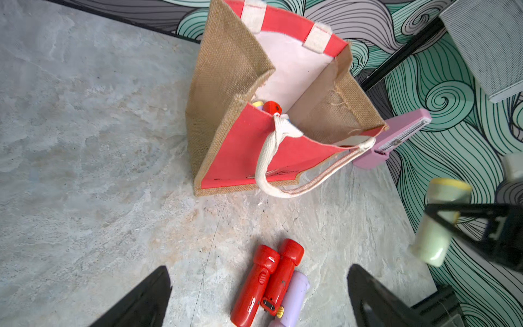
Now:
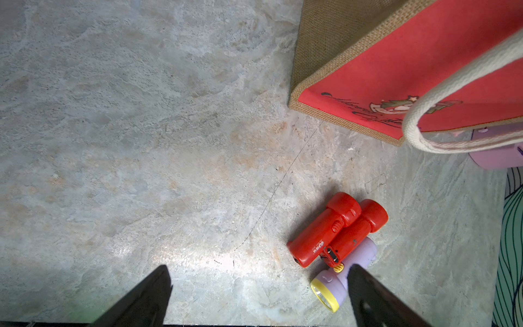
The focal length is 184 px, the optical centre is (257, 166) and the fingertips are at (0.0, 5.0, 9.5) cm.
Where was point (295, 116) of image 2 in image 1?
[204, 200]
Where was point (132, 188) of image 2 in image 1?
out of view
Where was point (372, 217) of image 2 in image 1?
[291, 254]
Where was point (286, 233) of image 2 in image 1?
[227, 303]
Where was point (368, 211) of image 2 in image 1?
[287, 249]
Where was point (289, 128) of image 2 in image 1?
[202, 211]
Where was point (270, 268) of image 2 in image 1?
out of view
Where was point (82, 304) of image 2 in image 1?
out of view
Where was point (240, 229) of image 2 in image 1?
[180, 324]
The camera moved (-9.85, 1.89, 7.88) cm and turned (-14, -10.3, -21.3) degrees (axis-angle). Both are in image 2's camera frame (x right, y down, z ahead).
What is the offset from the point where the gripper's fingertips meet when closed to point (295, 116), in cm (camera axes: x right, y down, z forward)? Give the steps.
Match in image 1: (204, 200)
Lens distortion: small
Corrected for the turn = (204, 200) rotated by (14, 10.3, 21.3) degrees = (238, 140)
Shift in x = 238 - 295 = -57 px
Pixels from centre = 238 - 257 = -19 px
Depth = (focal length * move right - pixels from centre * move ahead) / shift = (184 * (-9.85) - (-19) * 7.88) / (-57) = (-1812.4 - (-149.72)) / (-57) = -1662.68 / (-57) = 29.2 cm
Right of the camera: about 5.9 cm
Down from the camera: about -7.5 cm
From the fingertips = (right, down, depth) - fingertips = (5.9, -7.5, 29.2) - (0.0, 5.0, 9.5) = (5.9, -12.5, 19.7) cm
Between the fingers? no
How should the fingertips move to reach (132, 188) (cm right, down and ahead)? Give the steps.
Match in image 1: out of view, so can't triangulate
Depth: about 22.1 cm
Right of the camera: about -15.1 cm
Down from the camera: about 2.4 cm
From the fingertips = (right, down, depth) - fingertips = (-15.1, 2.4, 22.1) - (0.0, 5.0, 9.5) = (-15.1, -2.6, 12.6) cm
Between the fingers? no
